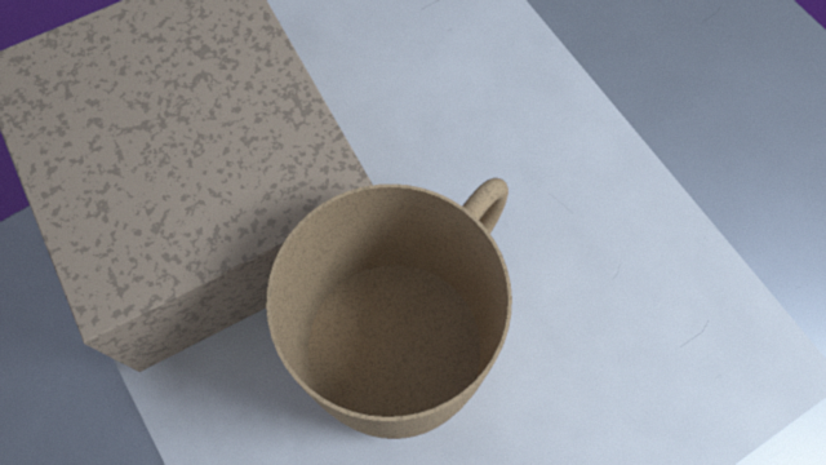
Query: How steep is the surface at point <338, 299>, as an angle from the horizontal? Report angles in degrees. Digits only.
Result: 1
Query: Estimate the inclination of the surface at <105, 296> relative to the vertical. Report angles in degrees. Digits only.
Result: 90
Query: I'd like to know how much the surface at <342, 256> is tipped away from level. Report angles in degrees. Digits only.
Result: 88
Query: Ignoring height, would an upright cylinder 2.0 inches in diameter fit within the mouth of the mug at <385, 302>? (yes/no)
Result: Yes
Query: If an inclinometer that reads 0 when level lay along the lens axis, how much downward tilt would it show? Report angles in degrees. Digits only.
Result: 69
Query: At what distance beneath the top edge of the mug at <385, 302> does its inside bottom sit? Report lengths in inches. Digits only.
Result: 3.9
